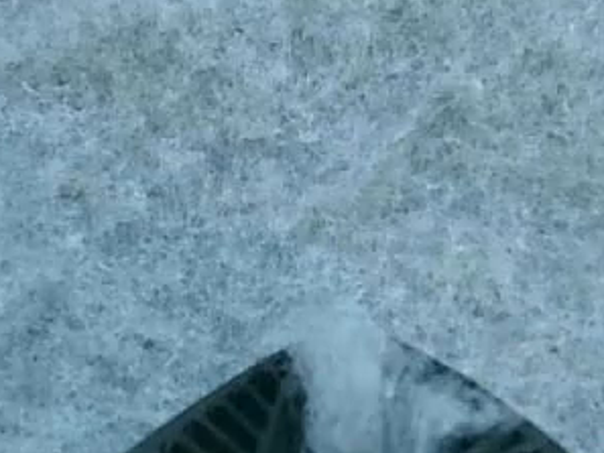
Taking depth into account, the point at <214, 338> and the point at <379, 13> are 5cm apart.
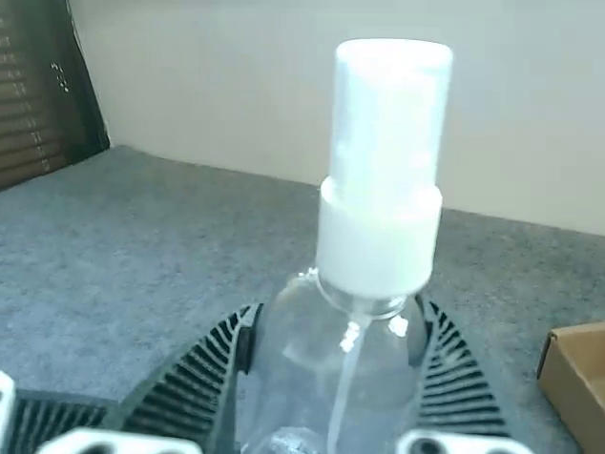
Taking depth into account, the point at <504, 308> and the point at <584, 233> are 15cm apart.
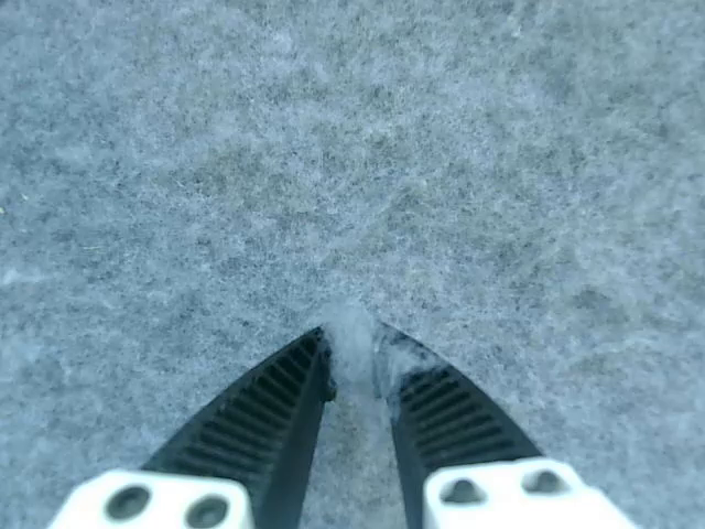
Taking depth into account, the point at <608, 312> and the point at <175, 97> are 13cm apart.
